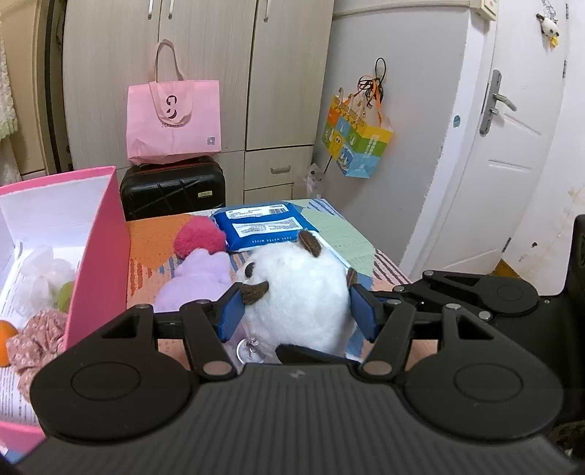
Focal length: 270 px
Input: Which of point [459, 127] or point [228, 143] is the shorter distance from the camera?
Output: Point [459, 127]
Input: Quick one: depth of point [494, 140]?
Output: 28.5 in
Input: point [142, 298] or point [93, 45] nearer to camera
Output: Point [142, 298]
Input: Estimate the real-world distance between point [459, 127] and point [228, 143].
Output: 33.0 in
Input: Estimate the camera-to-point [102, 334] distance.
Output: 2.6 in
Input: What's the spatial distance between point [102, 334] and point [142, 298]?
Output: 8.6 in
